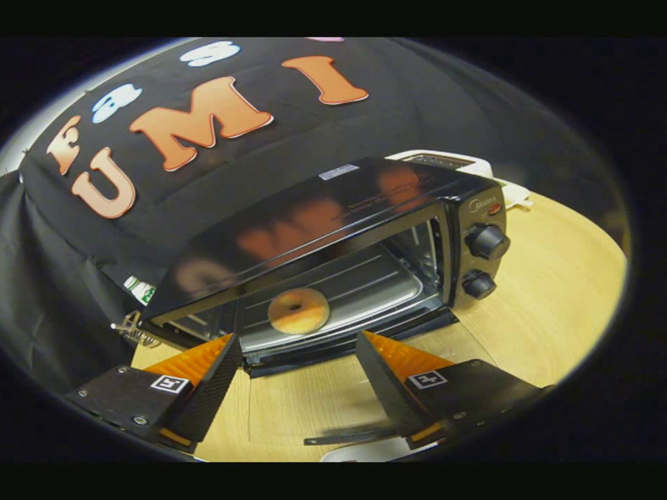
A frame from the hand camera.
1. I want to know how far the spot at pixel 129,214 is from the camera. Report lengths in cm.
Somewhere near 59.6 cm.
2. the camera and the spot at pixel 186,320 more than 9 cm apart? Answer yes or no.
yes
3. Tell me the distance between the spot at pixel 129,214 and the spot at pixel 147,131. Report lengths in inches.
I'd say 15.2 in.
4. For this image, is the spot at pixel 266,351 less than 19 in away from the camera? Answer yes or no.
yes
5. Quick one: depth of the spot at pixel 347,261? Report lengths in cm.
Approximately 31.4 cm.
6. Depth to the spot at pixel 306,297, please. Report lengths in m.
0.243 m or so.
